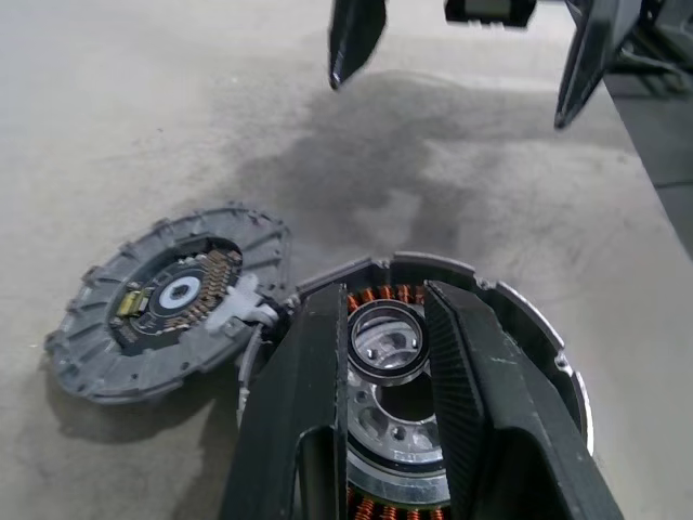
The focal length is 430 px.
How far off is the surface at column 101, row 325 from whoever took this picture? around 14.3 centimeters
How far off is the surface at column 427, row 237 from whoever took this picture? around 18.7 centimeters
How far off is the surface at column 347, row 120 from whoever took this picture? around 25.5 centimeters
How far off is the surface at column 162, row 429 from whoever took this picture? around 13.2 centimeters
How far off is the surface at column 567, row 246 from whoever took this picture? around 18.5 centimeters
